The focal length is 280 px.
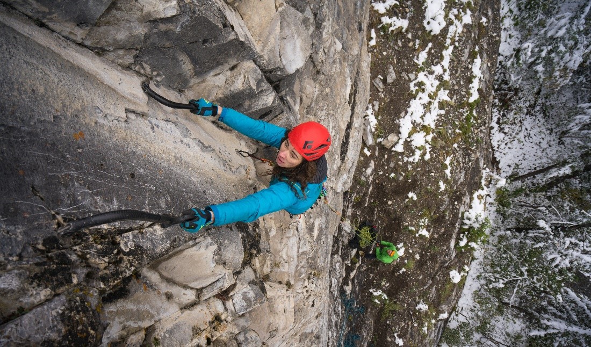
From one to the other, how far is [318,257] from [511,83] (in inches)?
310

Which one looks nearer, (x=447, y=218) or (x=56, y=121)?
(x=56, y=121)

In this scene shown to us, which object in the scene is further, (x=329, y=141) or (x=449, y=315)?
(x=449, y=315)

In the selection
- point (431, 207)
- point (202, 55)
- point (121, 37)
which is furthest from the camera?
point (431, 207)

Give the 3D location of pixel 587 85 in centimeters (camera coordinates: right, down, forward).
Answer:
(798, -242, 769)

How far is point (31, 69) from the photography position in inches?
106

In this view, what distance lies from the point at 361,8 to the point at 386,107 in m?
2.41

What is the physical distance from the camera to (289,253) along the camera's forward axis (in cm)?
532

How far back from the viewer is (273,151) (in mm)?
5109

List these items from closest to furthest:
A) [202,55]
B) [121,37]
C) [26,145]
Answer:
[26,145]
[121,37]
[202,55]

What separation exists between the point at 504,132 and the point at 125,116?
394 inches

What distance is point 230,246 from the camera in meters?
3.93

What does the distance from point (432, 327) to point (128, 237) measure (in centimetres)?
813

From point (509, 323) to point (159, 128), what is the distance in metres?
10.5

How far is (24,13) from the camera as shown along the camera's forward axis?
2746 millimetres

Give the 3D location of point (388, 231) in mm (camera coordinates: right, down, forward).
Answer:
(2382, 1484, 7230)

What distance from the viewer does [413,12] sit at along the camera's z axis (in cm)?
731

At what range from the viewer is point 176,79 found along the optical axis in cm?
398

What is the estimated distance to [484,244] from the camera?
28.1 feet

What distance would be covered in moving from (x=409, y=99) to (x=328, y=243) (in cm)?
425

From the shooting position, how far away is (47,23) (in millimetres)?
2902

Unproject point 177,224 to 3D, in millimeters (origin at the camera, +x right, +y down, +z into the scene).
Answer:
(-1380, 594, 3291)

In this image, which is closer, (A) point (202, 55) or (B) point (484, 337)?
(A) point (202, 55)
